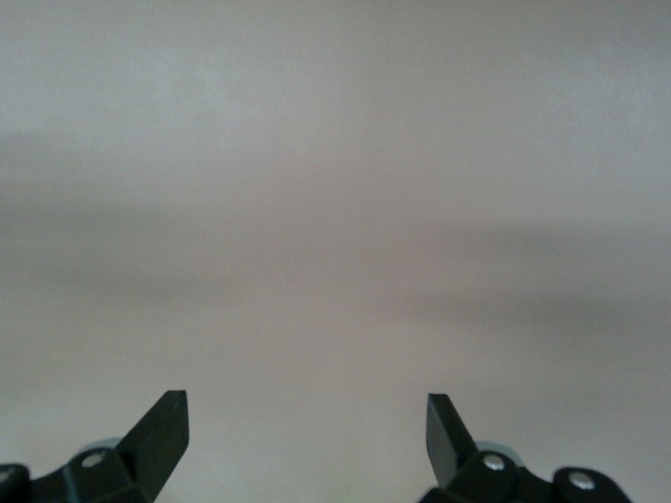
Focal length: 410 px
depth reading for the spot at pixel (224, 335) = 567 millimeters.
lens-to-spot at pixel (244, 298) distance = 548 millimeters.
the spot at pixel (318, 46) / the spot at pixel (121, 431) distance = 628 millimeters.
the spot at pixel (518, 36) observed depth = 432 millimeters.
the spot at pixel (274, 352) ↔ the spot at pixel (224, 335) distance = 73 millimeters.
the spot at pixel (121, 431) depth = 631 millimeters.
